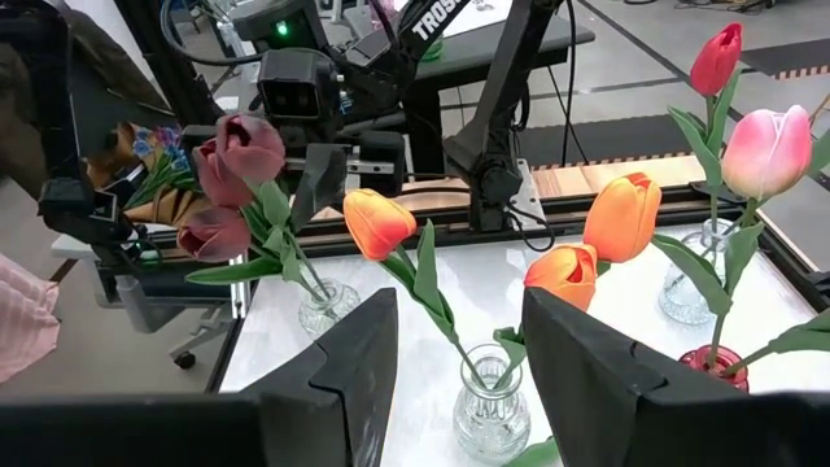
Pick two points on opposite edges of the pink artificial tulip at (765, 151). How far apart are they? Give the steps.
Actual size ≈ 4.2 cm
Edges: (761, 111), (771, 194)
Size in pixels = sqrt((771 - 761)^2 + (194 - 111)^2) = 84 px
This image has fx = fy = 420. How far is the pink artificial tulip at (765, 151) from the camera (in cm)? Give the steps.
Distance from the camera = focal length * actual size / size in pixels = 420 * 4.2 / 84 = 21.0 cm
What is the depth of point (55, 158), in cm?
56.1
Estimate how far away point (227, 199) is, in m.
0.293
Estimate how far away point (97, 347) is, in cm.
157.8
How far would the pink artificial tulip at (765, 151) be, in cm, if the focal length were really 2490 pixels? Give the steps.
Distance from the camera = focal length * actual size / size in pixels = 2490 * 4.2 / 84 = 124.5 cm
